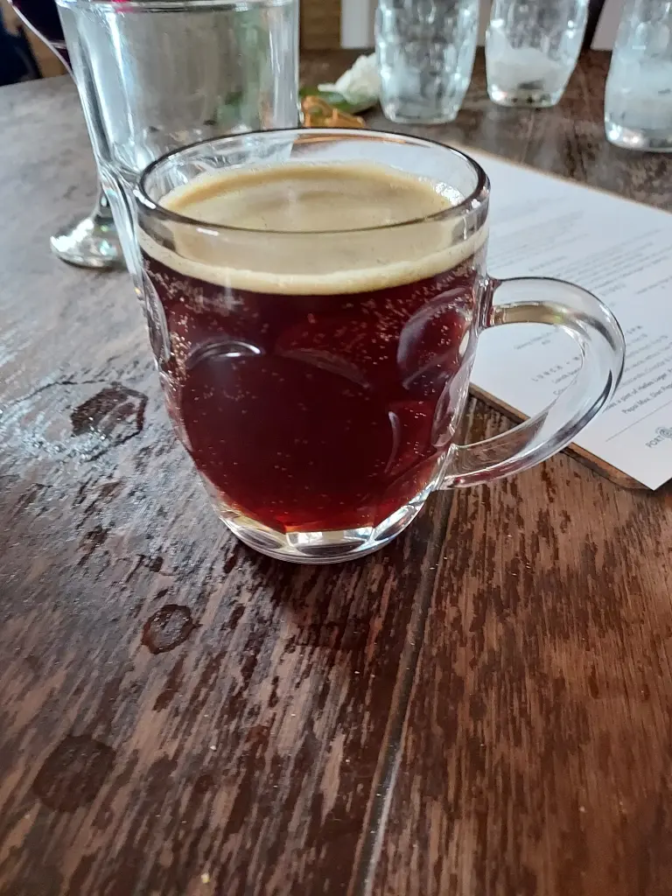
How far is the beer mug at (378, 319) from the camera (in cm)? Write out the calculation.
Opposite edges: (150, 343), (623, 343)
Real size ≈ 15.3 cm
Size in pixels = 623 - 150 = 473 px
Focal length ≈ 620 px
Distance from the camera = focal length · real size / size in pixels = 620 · 15.3 / 473 = 20.1 cm
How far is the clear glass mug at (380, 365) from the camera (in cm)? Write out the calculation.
Opposite edges: (149, 337), (624, 337)
Real size ≈ 15.4 cm
Size in pixels = 624 - 149 = 475 px
Distance from the camera = focal length · real size / size in pixels = 620 · 15.4 / 475 = 20.1 cm
